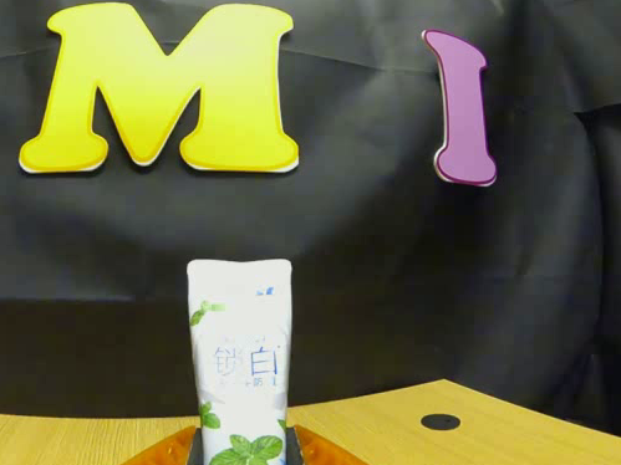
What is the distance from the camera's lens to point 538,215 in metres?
0.686

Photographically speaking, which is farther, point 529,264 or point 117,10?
point 529,264

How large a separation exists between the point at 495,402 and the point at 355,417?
24.5 centimetres

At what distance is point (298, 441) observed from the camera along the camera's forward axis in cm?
12.1

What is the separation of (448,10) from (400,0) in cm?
11.0

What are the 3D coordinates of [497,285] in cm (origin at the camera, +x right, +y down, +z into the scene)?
(33.8, 9.8, 64.9)

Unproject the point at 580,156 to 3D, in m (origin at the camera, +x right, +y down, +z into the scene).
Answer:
(0.617, -0.210, 0.728)

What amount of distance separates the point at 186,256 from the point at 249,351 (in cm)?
33.7

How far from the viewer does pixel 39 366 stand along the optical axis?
0.348 metres

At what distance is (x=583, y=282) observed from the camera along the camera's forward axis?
735 mm

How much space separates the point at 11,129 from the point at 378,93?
1.662 feet

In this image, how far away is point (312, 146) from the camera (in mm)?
512

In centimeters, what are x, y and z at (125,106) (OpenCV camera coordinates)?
(-21.9, -18.2, 42.3)

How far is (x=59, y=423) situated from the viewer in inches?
13.48

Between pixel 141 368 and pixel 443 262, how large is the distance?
1.524ft

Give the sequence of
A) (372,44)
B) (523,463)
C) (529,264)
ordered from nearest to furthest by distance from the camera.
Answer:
(523,463) < (372,44) < (529,264)

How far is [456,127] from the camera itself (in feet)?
1.973

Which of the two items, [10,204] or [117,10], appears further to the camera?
[117,10]

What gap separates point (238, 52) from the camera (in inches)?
19.13

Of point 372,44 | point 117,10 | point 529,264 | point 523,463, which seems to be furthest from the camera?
point 529,264

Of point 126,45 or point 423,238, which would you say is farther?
point 423,238

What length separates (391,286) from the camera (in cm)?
55.0

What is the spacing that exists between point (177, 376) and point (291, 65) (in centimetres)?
49.1
